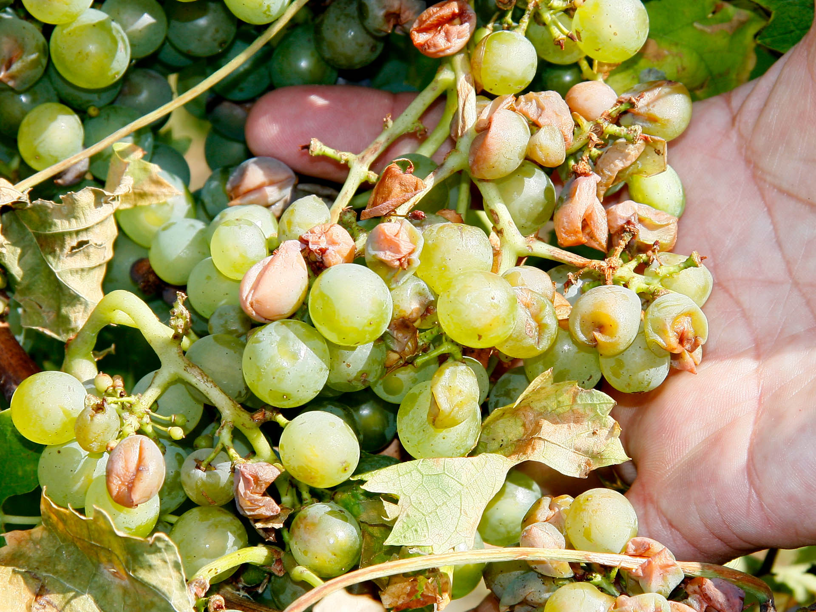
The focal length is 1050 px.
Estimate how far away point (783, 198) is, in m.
0.23
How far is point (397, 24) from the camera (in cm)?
23.4
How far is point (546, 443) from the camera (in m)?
0.20
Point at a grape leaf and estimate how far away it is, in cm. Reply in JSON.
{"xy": [556, 428], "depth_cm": 20.3}
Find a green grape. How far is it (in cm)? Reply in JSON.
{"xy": [285, 363], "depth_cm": 18.6}
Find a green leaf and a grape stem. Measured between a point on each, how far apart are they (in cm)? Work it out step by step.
Green leaf: pixel (437, 499), depth ~ 19.3 cm
Grape stem: pixel (168, 358), depth ~ 19.3 cm
Difference in the image plane ~ 5.6 cm
Depth difference = 19.3 - 19.3 = 0.0 cm
Straight-line distance = sqrt(difference in the image plane**2 + depth difference**2) = sqrt(5.6**2 + 0.0**2) = 5.6 cm
